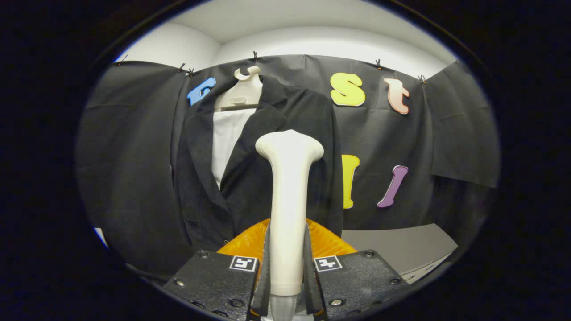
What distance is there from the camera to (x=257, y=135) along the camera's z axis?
0.245 metres

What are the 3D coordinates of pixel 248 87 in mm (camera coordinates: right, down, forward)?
(-100, -212, 296)

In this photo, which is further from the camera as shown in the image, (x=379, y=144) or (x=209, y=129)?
(x=379, y=144)

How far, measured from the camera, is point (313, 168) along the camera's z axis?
0.258 meters

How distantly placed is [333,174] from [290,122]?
14.2 centimetres

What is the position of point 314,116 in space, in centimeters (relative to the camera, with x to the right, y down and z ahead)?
(4.8, -10.1, 26.0)

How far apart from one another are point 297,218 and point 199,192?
0.275 m

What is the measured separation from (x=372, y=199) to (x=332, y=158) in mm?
565

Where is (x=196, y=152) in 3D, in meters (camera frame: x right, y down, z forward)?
(-0.206, -0.025, 0.268)

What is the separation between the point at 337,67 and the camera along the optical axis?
0.622m

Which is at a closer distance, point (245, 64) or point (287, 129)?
point (287, 129)

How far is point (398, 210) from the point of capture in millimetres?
628

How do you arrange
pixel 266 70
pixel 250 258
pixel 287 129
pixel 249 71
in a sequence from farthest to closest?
pixel 266 70 → pixel 249 71 → pixel 287 129 → pixel 250 258

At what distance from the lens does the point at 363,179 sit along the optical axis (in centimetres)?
63.9

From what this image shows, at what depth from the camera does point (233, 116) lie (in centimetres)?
27.8

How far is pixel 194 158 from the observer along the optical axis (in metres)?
0.263

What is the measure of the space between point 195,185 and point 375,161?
0.736 metres

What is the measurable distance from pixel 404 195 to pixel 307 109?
31.93 inches

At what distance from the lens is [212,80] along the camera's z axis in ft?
2.378

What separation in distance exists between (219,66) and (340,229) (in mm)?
1275

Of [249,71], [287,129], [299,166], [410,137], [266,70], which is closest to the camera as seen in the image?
[299,166]

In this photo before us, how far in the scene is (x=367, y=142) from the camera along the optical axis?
625 millimetres
